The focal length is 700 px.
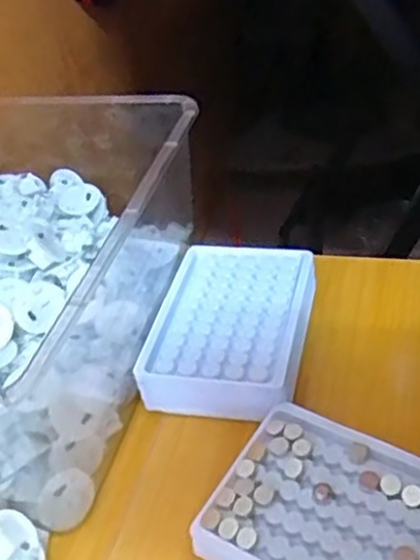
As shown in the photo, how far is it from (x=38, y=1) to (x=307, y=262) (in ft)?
1.673

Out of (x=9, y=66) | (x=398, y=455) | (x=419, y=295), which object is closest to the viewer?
(x=398, y=455)

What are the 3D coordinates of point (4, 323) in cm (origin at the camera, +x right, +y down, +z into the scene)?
(-12.8, 2.6, 46.5)

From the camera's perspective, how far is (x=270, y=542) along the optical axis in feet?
1.265

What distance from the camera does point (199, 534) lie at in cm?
39.6

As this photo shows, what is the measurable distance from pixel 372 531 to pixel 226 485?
0.275ft

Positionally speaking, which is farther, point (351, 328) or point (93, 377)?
point (351, 328)

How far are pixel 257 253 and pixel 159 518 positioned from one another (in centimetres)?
20.0

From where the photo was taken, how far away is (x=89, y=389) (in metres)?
0.453

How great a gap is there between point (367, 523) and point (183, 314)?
191 millimetres

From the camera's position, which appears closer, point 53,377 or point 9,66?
point 53,377

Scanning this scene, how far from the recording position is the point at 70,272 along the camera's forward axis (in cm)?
49.7

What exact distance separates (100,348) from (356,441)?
17.7 centimetres

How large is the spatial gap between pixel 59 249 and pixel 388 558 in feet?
0.970

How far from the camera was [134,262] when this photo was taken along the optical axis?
1.749ft

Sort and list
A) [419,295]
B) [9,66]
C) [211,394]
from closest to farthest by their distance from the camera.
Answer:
1. [211,394]
2. [419,295]
3. [9,66]

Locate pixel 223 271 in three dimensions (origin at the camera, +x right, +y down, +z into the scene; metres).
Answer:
(0.011, -0.007, 0.532)

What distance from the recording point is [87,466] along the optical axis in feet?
1.486

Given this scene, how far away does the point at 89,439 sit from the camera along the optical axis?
460 mm

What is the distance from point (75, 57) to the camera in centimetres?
90.3

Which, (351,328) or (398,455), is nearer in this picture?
(398,455)

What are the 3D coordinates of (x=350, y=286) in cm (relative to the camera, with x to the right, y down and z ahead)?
(10.9, 0.4, 54.1)

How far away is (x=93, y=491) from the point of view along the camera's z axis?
444 mm
